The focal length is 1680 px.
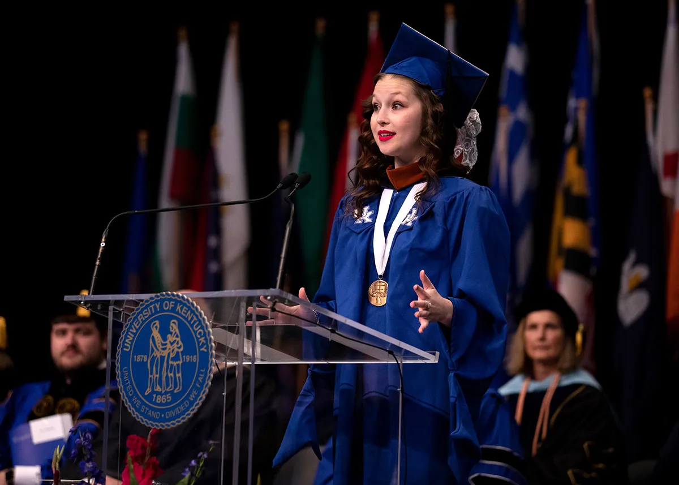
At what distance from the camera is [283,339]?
4457 millimetres

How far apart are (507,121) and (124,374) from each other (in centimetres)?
1046

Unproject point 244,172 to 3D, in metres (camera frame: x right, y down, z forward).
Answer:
(-0.93, -0.68, 16.36)

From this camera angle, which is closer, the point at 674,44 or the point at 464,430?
the point at 464,430

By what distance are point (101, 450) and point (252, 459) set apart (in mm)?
891

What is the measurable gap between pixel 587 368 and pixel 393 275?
8.33 m

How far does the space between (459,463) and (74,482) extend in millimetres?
1116

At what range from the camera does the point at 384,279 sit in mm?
5129

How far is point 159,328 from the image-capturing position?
14.0ft

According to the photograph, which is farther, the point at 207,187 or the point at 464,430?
the point at 207,187

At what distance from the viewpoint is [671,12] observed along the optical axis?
13562mm

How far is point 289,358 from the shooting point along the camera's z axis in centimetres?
454

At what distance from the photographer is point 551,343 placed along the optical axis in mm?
11742

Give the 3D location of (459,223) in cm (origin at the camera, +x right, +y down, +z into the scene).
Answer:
(37, -6, 511)

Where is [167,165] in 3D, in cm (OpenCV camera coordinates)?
(-171, -76, 1670)

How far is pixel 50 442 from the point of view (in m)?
9.93

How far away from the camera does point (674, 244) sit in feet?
43.2

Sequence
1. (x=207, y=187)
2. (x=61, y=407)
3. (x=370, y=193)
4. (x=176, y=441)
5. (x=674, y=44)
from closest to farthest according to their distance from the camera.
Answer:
(x=176, y=441) < (x=370, y=193) < (x=61, y=407) < (x=674, y=44) < (x=207, y=187)

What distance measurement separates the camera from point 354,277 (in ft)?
17.0

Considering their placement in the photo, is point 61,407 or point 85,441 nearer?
point 85,441

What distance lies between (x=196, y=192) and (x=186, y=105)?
883mm

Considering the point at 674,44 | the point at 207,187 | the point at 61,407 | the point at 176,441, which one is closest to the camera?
the point at 176,441

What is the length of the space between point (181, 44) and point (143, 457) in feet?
42.2
